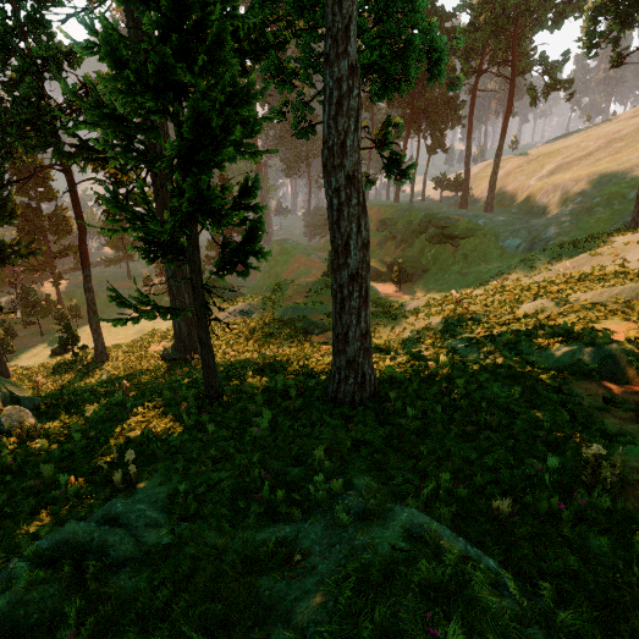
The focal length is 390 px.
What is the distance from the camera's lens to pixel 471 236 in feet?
147

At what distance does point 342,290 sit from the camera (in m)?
9.10

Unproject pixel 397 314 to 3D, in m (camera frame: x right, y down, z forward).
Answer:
(4.97, -0.37, 25.45)

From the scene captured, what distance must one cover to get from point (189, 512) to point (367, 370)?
5.17 m

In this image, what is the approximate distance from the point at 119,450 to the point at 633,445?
10427mm

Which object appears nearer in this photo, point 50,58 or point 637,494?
point 637,494

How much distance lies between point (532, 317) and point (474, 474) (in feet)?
31.1

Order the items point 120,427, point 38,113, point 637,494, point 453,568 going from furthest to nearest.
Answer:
point 38,113 → point 120,427 → point 637,494 → point 453,568

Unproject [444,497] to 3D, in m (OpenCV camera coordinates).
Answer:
(1.85, 2.66, 6.10)

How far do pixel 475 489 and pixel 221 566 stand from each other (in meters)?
3.88

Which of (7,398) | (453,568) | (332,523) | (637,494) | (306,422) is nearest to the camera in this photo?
(453,568)

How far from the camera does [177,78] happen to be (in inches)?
315

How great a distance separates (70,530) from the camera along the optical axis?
189 inches

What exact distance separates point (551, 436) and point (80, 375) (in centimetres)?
2749

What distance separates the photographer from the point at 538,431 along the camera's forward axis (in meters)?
7.81

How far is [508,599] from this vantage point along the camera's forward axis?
370cm

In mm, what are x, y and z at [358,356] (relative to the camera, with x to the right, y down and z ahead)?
(928, 871, 9611)

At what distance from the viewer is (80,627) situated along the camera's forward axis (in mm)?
3953

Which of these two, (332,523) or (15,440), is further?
(15,440)

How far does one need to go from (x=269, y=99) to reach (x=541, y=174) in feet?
165

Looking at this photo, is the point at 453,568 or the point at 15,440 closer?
the point at 453,568

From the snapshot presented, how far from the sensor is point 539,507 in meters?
5.70

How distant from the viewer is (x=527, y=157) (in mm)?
68209
